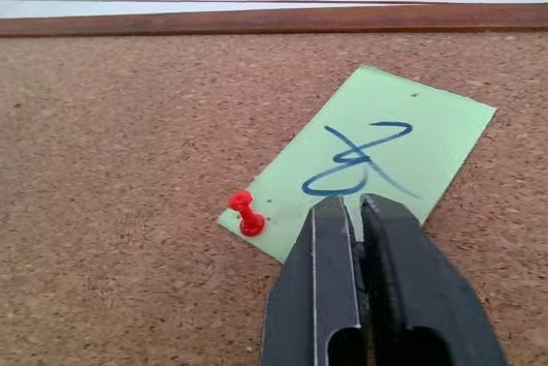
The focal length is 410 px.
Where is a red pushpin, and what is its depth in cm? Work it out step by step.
Pixel: (248, 212)
Edge pixels: (234, 192), (259, 234)
Size in the image = sqrt((259 - 234)**2 + (234 - 192)**2) = 49 px
Physical size ~ 1.4 cm
Distance from the camera = focal length * physical size / size in the image = 410 * 1.4 / 49 = 11.7 cm
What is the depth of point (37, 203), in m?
0.141
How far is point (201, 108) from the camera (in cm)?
15.9
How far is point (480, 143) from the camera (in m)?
0.126
